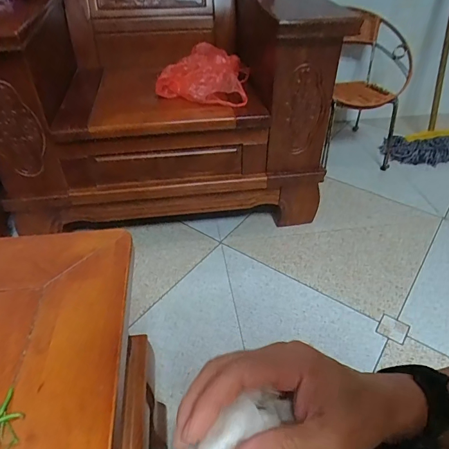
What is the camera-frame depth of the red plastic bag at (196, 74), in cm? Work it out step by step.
Edge pixels: (155, 84), (247, 98)
Real span across the line of sight ≈ 28.0 cm
Span in the image = sqrt((247 - 155)^2 + (98 - 84)^2) = 93 px
Focal length ≈ 380 px
Depth = focal length * real span / span in the image = 380 * 28.0 / 93 = 114.4 cm
